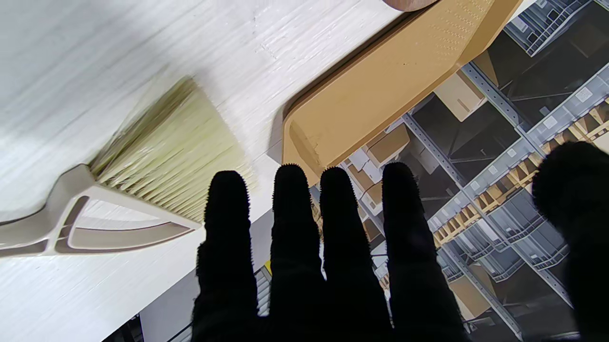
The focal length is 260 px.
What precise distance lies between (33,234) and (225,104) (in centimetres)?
13.9

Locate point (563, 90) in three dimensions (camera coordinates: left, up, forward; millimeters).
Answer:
(-462, 145, 466)

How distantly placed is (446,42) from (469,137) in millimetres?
265

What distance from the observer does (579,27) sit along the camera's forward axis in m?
0.452

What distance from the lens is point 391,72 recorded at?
0.993 feet

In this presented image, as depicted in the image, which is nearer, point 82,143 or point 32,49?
point 32,49

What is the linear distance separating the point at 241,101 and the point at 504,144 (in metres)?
0.529

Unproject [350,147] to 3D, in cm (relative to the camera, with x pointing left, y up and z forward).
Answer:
(-6.7, 3.9, 43.7)

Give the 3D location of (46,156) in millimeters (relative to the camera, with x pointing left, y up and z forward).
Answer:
(136, 7, 132)

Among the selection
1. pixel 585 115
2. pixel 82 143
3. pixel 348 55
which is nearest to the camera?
pixel 82 143

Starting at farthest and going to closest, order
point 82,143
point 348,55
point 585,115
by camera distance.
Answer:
point 585,115 → point 348,55 → point 82,143

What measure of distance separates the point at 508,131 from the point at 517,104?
5.3 cm

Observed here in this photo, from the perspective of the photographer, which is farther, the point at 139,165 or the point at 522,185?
the point at 522,185

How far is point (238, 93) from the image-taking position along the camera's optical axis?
0.586 feet

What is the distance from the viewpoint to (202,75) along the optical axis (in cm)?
15.0

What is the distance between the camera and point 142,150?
157 mm

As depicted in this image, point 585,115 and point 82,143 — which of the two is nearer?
point 82,143

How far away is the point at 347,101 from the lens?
29.5cm

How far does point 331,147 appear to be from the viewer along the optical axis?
1.272ft

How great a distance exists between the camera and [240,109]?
0.193m

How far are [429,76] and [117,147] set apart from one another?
399 mm

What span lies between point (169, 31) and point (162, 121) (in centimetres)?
5.4

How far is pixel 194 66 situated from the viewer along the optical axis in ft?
0.467
